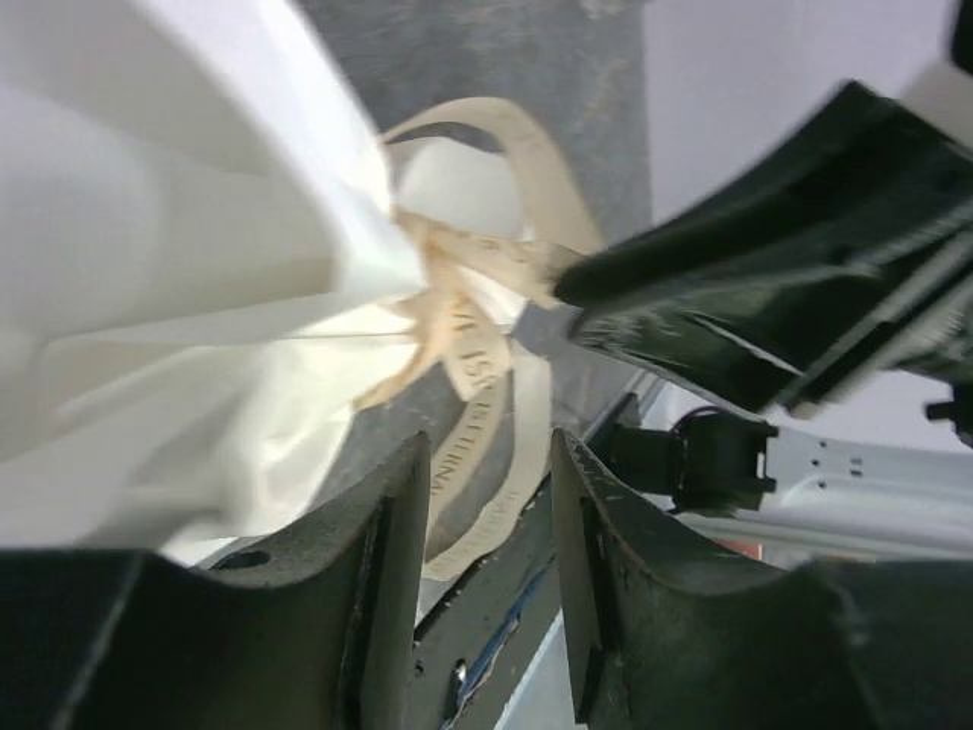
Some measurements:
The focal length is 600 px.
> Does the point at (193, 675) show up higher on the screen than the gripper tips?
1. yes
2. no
2
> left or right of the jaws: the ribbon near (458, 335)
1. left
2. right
1
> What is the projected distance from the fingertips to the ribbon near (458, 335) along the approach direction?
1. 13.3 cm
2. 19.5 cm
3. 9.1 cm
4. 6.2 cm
4
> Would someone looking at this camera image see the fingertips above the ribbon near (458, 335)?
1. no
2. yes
1
